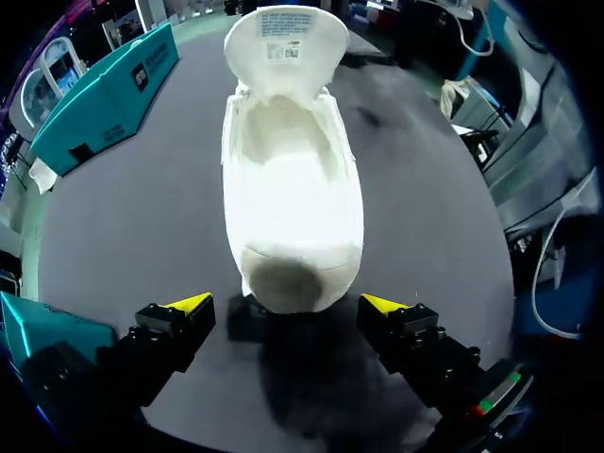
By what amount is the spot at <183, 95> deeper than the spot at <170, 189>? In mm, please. 68 mm.
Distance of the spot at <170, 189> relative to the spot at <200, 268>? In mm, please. 108 mm.
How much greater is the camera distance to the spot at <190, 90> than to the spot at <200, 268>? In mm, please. 102 mm.
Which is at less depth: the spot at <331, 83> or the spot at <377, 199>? The spot at <377, 199>.
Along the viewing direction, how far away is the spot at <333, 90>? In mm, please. 283 mm.
